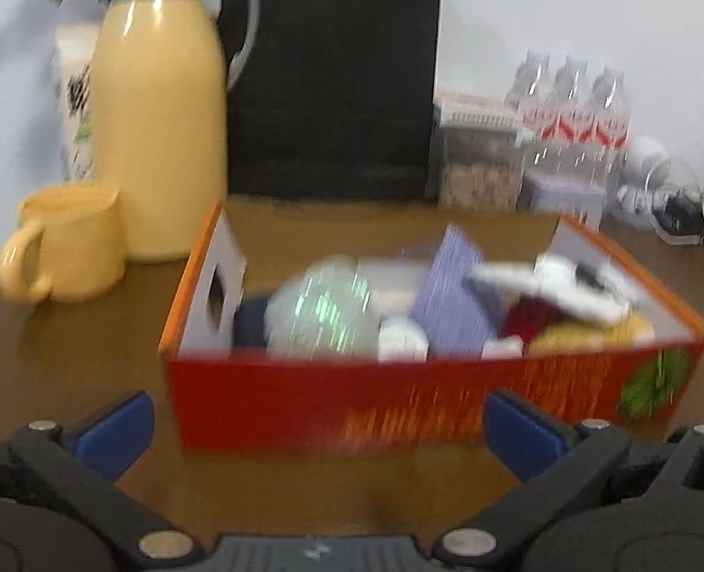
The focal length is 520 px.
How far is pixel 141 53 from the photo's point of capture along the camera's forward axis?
39.7cm

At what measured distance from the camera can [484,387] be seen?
0.260m

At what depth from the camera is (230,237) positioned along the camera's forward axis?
43.7 cm

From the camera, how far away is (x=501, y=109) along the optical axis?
0.556m

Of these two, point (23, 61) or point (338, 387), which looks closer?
point (338, 387)

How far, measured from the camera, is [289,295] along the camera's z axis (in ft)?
0.824

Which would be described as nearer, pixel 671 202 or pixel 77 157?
pixel 77 157

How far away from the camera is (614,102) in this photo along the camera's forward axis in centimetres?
65.6

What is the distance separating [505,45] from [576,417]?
55.4 centimetres

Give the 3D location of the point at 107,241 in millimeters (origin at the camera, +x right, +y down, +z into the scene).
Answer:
(-209, -37, 408)

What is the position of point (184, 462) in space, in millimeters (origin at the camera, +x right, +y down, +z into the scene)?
(-90, 97, 260)

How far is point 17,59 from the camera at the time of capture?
1.980 ft

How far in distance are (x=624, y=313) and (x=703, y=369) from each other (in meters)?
0.149

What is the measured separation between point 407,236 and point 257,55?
28.3cm

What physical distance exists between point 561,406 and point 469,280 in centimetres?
12.5

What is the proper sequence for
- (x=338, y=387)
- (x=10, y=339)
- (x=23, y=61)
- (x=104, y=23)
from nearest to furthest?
(x=338, y=387), (x=10, y=339), (x=104, y=23), (x=23, y=61)

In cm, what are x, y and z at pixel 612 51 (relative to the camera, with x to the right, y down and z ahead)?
(39.7, -34.5, 65.0)

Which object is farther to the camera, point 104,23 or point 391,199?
point 391,199

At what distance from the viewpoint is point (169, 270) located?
0.463 m

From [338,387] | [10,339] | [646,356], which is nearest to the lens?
[338,387]

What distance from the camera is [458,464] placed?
0.275 metres

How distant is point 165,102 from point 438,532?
0.399 m

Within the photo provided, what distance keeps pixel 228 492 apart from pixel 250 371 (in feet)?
0.226
